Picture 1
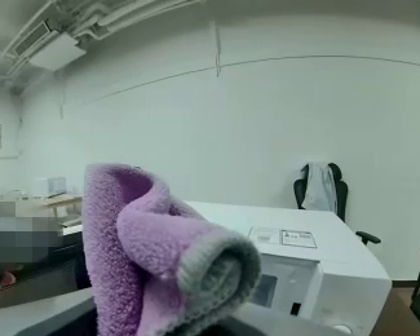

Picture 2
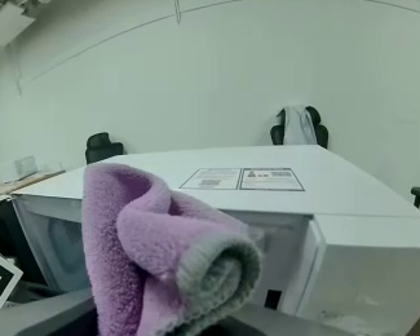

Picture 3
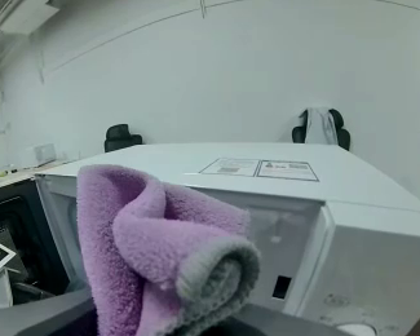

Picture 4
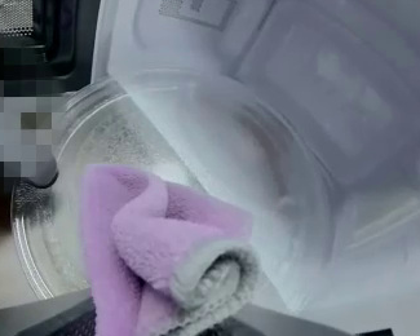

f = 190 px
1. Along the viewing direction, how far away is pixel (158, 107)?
around 0.19 meters
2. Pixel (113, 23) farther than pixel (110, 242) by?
around 0.08 meters
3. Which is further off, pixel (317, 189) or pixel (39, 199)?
pixel (317, 189)
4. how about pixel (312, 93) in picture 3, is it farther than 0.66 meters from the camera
yes
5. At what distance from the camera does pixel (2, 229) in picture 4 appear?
around 0.09 meters
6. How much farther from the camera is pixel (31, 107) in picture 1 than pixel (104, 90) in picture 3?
0.90 meters
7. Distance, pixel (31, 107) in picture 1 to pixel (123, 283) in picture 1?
around 4.86 meters
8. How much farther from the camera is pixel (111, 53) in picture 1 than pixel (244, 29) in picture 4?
2.11 meters
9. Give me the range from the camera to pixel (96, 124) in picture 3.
around 2.19 meters
